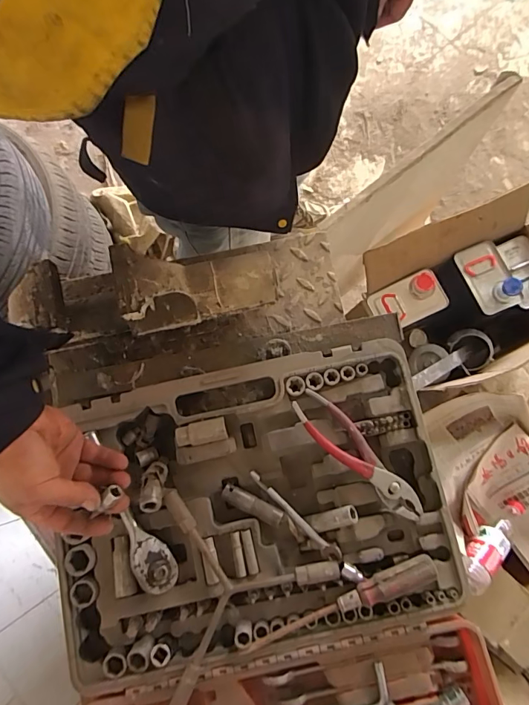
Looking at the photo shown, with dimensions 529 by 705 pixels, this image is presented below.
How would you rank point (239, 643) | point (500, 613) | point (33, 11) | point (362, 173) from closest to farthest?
point (33, 11) < point (239, 643) < point (500, 613) < point (362, 173)

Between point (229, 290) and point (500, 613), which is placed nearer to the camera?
point (229, 290)

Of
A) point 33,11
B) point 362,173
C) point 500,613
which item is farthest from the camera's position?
point 362,173

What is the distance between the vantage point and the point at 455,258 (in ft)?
3.447

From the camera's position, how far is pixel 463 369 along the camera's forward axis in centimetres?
101.7

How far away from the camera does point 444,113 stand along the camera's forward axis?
58.48 inches

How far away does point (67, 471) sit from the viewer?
17.21 inches

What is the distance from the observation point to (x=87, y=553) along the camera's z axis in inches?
19.91

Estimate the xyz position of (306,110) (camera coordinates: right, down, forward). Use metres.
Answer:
(0.040, -0.234, 0.410)

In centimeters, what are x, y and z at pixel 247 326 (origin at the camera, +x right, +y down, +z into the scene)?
(-2.5, -3.7, 59.8)

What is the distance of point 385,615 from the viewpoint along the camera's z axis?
48.3 centimetres

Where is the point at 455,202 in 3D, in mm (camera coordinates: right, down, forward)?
(644, -504, 1433)

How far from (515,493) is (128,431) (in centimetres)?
86.0

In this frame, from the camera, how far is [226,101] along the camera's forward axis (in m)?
0.349

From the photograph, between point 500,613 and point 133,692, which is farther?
point 500,613

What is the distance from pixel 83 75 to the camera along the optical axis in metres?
0.217

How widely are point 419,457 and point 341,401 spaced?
0.394ft

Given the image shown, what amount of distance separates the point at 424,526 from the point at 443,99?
1.543m

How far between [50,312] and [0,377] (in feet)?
0.387

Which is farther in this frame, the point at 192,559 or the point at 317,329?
the point at 317,329

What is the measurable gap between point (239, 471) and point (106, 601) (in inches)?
8.40

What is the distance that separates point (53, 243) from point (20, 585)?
771 mm

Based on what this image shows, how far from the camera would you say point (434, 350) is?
103.9 centimetres
